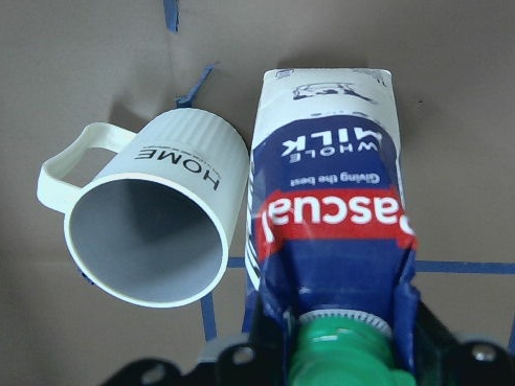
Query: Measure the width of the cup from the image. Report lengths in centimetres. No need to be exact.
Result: 10 centimetres
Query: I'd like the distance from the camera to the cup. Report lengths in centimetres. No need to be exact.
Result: 30 centimetres
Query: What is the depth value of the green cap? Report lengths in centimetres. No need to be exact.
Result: 12 centimetres
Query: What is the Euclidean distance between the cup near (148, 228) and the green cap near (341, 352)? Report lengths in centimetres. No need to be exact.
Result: 21 centimetres
